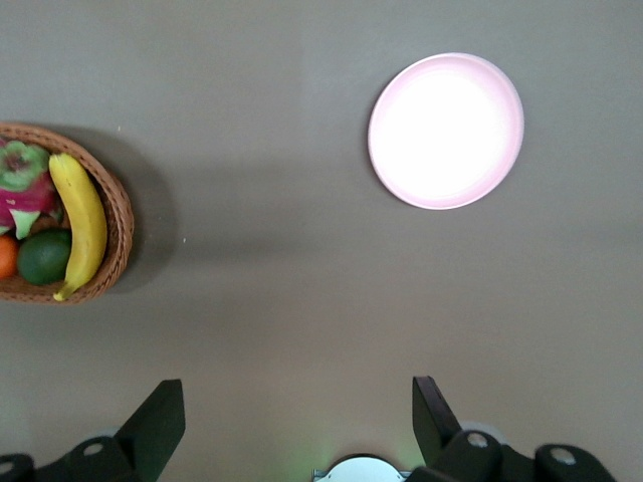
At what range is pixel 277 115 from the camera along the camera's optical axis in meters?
0.52

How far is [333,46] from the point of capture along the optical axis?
0.49 m

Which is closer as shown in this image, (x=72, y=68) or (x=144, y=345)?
(x=72, y=68)

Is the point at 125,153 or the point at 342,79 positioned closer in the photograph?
the point at 342,79

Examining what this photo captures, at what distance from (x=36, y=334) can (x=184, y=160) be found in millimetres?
396

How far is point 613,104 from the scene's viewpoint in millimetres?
502

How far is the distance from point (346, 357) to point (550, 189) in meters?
0.39

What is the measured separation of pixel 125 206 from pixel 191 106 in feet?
0.52

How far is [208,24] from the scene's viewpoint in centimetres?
49.2

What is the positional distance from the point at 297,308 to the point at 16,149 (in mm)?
412

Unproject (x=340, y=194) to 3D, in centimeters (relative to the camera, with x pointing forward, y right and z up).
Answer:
(55.0, 2.3, 6.8)

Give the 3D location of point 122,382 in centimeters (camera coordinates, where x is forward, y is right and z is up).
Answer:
(65.6, -34.3, -23.7)

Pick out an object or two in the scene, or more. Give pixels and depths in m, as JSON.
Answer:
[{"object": "pale pink plate", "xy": [447, 132], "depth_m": 0.512}, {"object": "yellow banana", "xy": [83, 222], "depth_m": 0.500}]

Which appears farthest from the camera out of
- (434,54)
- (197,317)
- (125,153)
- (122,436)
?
(197,317)

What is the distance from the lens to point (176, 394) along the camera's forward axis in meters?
0.14

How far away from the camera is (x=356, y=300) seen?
0.60m

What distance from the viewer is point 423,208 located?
0.55m

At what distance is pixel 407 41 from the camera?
49.0 centimetres
